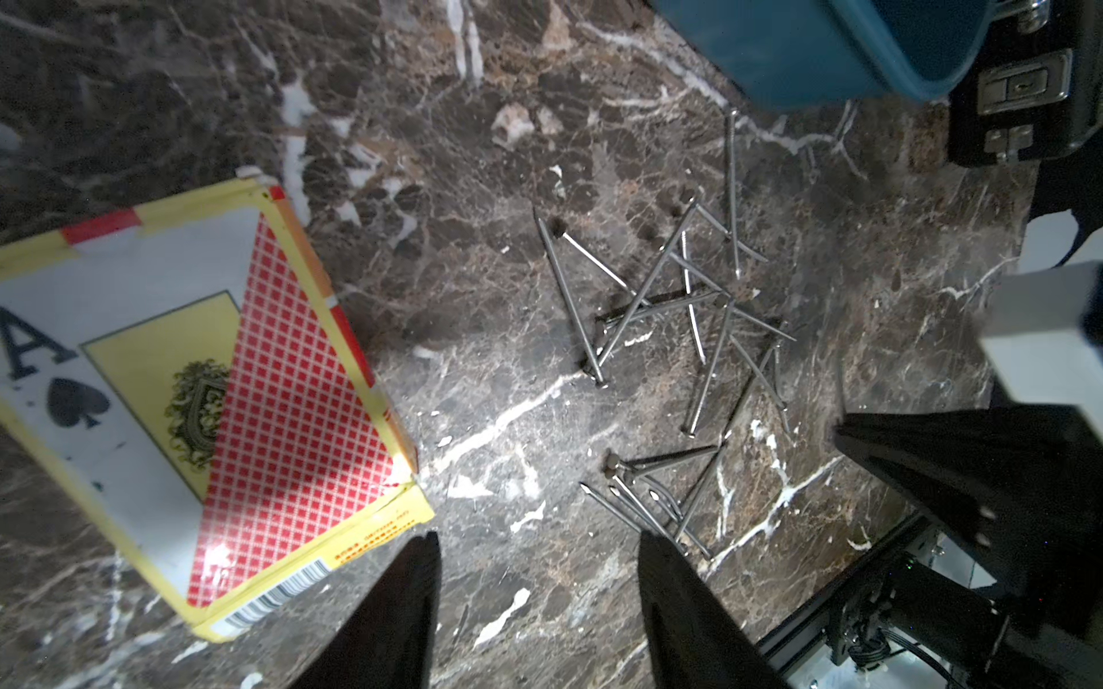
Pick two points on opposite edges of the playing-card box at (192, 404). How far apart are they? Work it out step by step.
Physical size ≈ 10.1 cm
Edges: (97, 218), (290, 596)
Size in pixels = √((290 - 97)² + (596 - 218)²) = 424 px
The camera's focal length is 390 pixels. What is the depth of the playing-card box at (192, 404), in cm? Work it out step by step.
Depth = focal length · physical size / size in pixels = 390 · 10.1 / 424 = 9.3 cm
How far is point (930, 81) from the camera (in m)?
0.14
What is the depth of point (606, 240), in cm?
16.6
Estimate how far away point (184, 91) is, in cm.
9.7
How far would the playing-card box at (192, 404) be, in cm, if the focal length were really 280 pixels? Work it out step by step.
Depth = focal length · physical size / size in pixels = 280 · 10.1 / 424 = 6.7 cm
